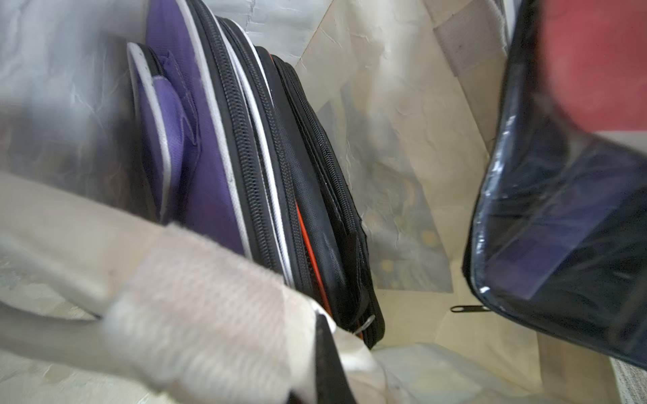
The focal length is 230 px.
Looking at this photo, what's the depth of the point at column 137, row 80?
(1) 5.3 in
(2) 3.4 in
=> (1)
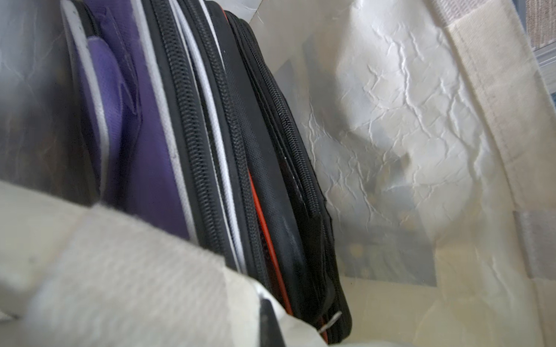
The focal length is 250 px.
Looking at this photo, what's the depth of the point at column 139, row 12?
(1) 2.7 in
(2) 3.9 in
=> (2)
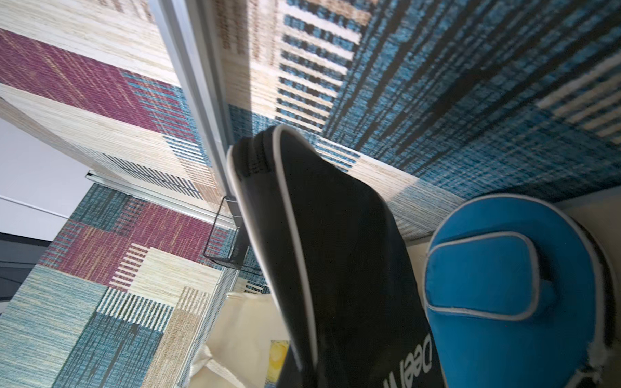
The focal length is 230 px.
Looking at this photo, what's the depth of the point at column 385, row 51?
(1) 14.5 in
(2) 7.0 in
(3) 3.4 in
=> (2)
